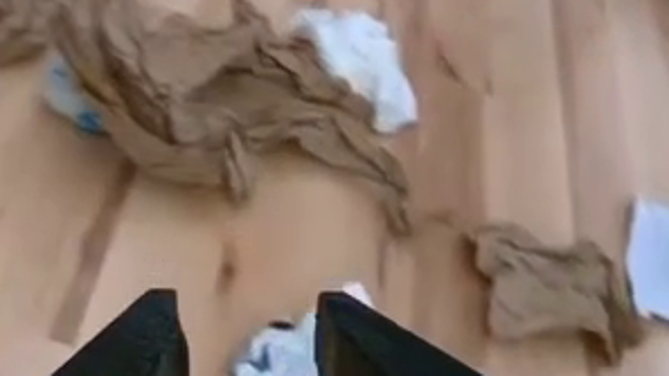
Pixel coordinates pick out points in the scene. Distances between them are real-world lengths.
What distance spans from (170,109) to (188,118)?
10 millimetres

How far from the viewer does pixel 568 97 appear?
478 millimetres

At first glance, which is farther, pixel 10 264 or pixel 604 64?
pixel 604 64

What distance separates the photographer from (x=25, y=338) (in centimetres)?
25.4

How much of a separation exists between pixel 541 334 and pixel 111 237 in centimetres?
20.3

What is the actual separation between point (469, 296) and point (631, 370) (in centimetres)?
8.4

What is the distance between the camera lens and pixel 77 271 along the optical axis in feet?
0.912

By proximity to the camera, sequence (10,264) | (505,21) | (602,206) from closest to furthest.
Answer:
(10,264), (602,206), (505,21)

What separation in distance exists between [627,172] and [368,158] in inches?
6.90

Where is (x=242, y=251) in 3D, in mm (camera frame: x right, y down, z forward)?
(-41, 28, 317)

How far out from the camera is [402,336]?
0.305ft

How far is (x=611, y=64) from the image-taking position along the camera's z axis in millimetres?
519

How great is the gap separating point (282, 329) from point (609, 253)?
7.90 inches

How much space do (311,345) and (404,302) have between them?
64mm

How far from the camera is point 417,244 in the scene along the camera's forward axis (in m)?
0.360

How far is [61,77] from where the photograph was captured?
1.012 ft

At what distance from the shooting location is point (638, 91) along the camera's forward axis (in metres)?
0.513

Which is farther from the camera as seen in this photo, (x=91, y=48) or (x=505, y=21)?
(x=505, y=21)

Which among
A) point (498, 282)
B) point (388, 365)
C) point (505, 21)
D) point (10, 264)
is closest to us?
point (388, 365)

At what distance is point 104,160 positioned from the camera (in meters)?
0.312

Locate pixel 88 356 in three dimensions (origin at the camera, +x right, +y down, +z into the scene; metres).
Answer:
(-0.027, 0.019, 0.078)

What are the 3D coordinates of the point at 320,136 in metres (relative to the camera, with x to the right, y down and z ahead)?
(-0.008, -0.025, 0.360)

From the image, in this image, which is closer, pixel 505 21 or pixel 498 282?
pixel 498 282
